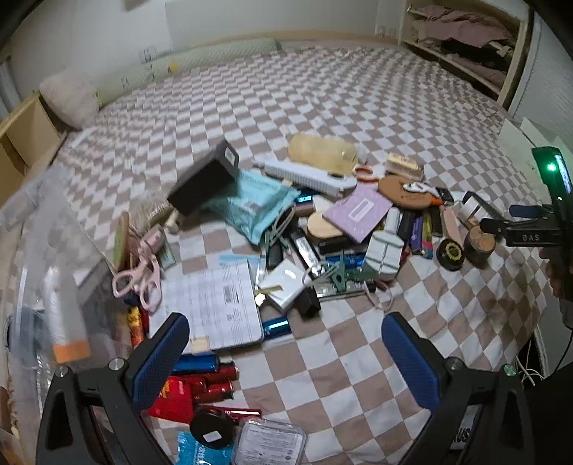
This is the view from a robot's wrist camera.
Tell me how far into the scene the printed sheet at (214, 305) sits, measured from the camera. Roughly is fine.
10 inches.
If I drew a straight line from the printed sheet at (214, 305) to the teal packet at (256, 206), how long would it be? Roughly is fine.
5 inches.
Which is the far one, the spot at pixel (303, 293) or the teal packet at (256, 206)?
The teal packet at (256, 206).
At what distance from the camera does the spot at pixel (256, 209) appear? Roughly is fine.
12 inches.
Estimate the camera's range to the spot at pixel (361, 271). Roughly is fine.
11 inches.
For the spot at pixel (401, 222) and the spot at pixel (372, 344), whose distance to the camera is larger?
The spot at pixel (401, 222).
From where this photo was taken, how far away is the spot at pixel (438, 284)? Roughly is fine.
11 inches.
